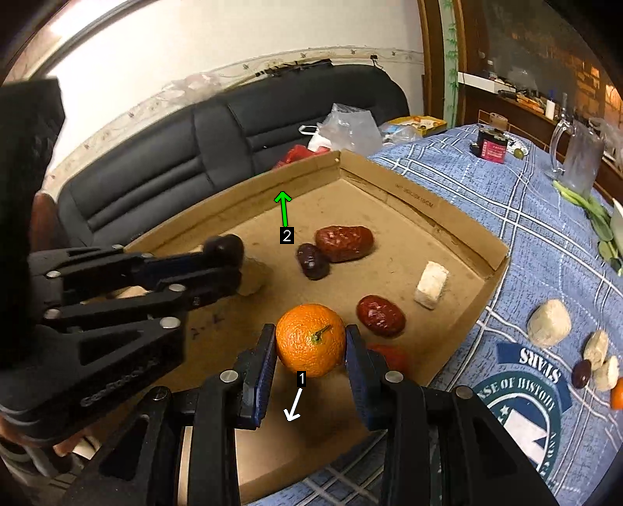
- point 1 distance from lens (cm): 11.5
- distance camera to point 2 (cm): 23.6
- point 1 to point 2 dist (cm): 20.2
